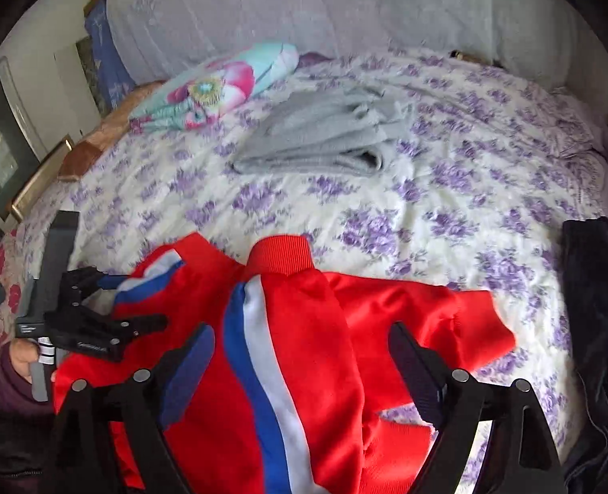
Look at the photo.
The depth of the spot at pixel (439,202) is two hundred seventy millimetres.
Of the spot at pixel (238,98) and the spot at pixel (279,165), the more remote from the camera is the spot at pixel (238,98).
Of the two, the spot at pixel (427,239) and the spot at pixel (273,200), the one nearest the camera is the spot at pixel (427,239).
